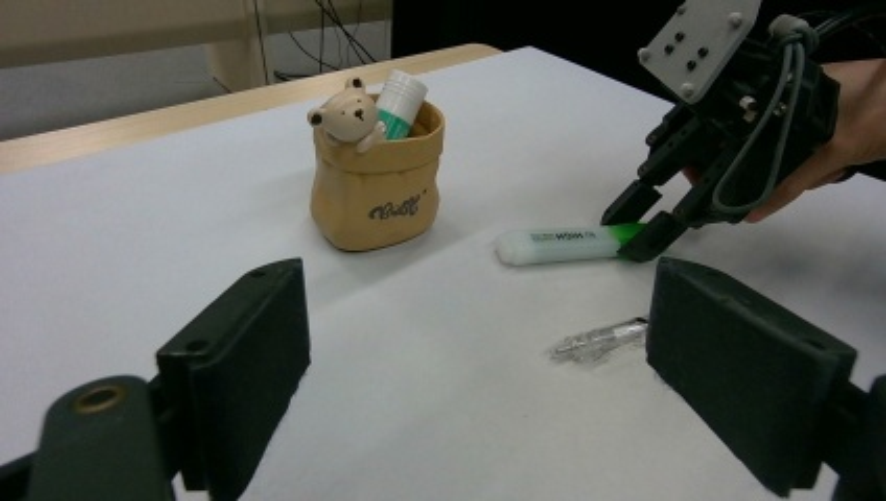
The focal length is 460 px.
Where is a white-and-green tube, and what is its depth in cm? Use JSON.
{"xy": [400, 103], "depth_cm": 27.0}
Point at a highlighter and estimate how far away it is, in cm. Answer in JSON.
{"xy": [561, 245], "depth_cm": 29.3}
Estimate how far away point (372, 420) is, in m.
0.207
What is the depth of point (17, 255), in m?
0.261
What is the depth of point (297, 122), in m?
0.414
